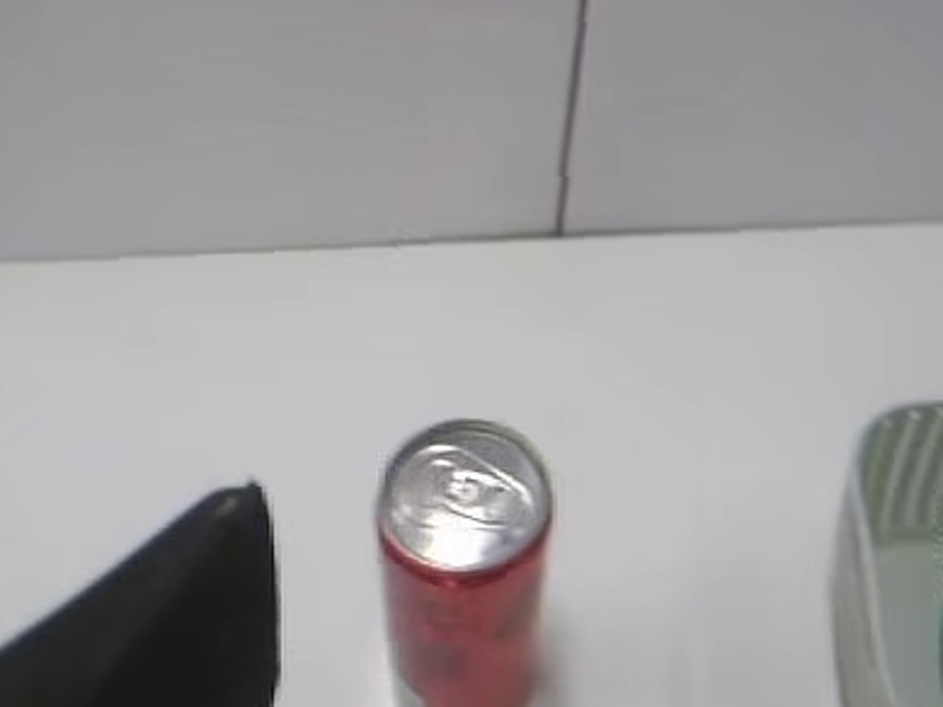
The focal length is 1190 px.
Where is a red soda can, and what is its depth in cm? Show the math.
Position in the image: (466, 579)
Edges: (384, 583), (541, 583)
Apparent size = 541 − 384 = 157 px
Actual size ≈ 5.0 cm
Depth = focal length × actual size / apparent size = 1190 × 5.0 / 157 = 37.9 cm
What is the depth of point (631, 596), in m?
0.51
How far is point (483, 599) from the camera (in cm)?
37.2
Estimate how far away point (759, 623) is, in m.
0.51
